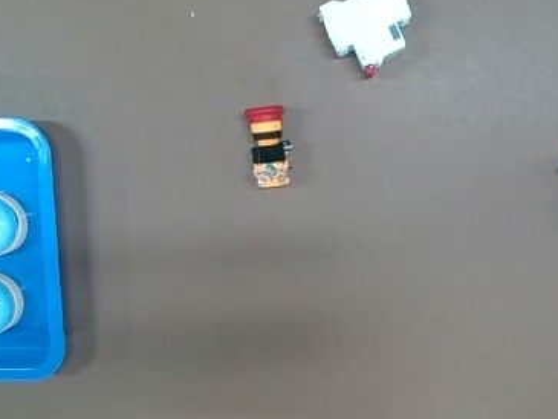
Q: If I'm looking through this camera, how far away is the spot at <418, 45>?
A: 57.3 centimetres
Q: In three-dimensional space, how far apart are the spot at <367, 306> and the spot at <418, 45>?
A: 26.7 centimetres
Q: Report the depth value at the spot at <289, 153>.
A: 60.0 centimetres
